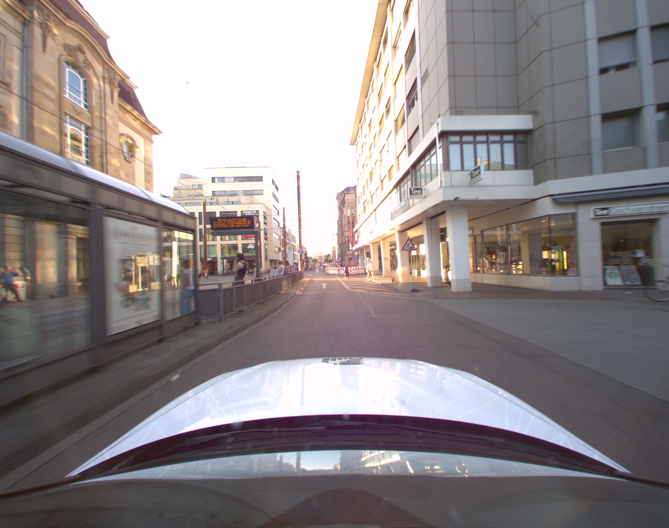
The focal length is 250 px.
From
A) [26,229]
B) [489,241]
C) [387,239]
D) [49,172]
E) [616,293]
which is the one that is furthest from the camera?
[387,239]

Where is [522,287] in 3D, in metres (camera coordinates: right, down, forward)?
(9.15, 1.24, 12.52)

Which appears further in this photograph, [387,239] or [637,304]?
[387,239]

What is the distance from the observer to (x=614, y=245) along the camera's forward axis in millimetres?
14121

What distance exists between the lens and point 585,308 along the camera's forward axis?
7.31m

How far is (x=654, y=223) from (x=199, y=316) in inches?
652

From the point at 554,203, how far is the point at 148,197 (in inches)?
563

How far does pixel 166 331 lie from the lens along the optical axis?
4.74m

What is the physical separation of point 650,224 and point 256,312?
1552cm

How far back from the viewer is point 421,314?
24.6 ft

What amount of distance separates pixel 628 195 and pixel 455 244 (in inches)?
254

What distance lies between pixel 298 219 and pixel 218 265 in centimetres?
4578

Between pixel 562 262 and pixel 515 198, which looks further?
pixel 562 262

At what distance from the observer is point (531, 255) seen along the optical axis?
15.6m

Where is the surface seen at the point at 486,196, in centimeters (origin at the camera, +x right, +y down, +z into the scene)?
(662, -295, 1125)

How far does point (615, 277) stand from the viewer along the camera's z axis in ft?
34.5

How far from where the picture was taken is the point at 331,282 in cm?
2297

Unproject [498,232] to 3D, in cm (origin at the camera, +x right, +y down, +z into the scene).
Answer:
(961, -179, 1510)

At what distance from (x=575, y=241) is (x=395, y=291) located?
8392mm

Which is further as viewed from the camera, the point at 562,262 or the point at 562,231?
the point at 562,262

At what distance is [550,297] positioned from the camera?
949cm

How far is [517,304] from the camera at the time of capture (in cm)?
840

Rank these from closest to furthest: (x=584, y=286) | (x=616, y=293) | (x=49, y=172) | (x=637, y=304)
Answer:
(x=49, y=172)
(x=637, y=304)
(x=616, y=293)
(x=584, y=286)
